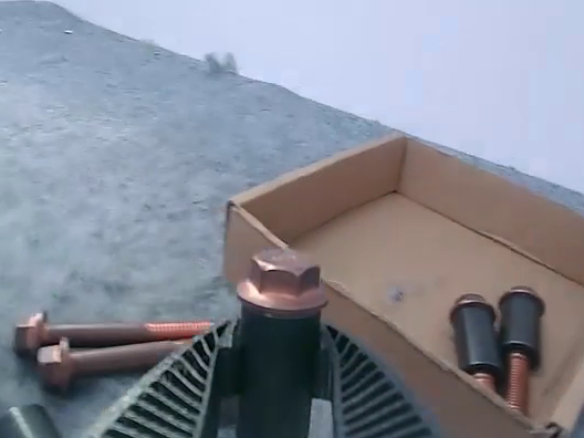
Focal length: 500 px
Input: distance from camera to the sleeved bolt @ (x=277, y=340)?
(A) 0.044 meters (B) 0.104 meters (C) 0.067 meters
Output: B
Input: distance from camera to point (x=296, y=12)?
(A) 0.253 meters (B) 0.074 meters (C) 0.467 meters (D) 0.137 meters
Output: C
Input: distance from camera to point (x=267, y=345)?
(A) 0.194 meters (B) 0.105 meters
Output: B
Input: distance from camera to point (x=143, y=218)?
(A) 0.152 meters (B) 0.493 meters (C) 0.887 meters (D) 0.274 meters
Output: D
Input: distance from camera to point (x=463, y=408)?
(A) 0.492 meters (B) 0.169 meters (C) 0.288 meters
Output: B
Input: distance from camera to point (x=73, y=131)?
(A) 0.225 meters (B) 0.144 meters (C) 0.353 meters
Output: C
